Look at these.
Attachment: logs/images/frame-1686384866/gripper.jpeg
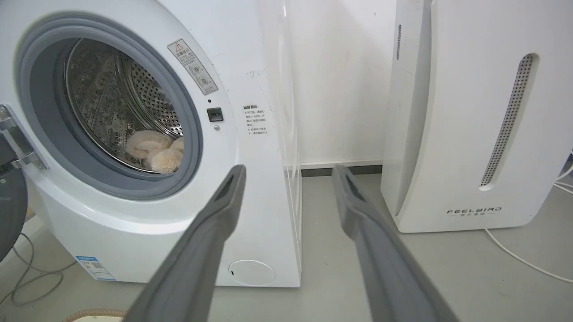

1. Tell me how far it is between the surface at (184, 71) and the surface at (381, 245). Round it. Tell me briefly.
Somewhere around 35 cm.
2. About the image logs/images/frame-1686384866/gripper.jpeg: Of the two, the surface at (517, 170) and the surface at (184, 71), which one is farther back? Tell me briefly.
The surface at (517, 170).
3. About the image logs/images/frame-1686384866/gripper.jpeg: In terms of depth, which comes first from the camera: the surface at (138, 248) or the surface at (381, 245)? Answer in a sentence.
That would be the surface at (381, 245).
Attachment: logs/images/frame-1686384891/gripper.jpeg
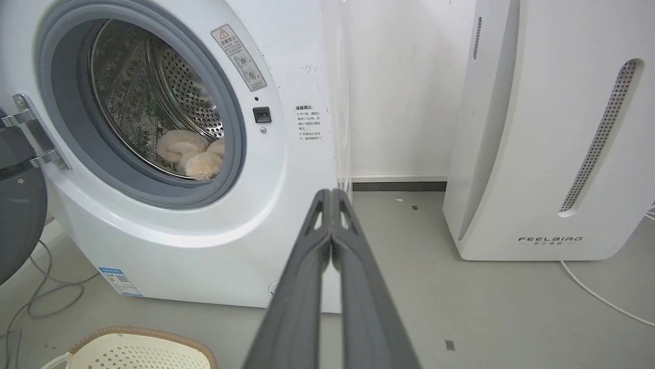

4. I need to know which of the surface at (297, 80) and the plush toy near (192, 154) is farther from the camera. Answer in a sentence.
The plush toy near (192, 154) is the more distant one.
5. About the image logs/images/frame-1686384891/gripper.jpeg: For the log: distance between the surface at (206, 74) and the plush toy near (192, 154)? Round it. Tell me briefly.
About 30 cm, straight-line.
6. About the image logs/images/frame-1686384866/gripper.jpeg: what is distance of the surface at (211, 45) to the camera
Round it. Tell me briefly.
Approximately 28 cm.
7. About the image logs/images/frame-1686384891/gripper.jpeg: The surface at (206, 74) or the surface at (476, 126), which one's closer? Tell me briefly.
Closer: the surface at (206, 74)
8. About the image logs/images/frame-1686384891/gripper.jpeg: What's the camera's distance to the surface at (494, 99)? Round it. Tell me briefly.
47 cm from the camera.
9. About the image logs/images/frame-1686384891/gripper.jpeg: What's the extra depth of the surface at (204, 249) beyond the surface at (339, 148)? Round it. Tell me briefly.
Roughly 10 cm.
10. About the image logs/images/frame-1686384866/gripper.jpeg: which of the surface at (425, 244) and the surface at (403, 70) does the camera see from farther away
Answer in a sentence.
My answer is the surface at (425, 244).
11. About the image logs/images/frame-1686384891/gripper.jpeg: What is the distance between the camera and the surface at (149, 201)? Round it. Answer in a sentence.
I'd say 47 cm.
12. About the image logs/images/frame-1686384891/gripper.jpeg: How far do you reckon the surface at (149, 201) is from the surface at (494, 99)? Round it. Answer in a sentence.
The distance is about 68 cm.
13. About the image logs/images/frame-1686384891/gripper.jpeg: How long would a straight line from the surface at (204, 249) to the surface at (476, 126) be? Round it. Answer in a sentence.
It comes to 62 cm.
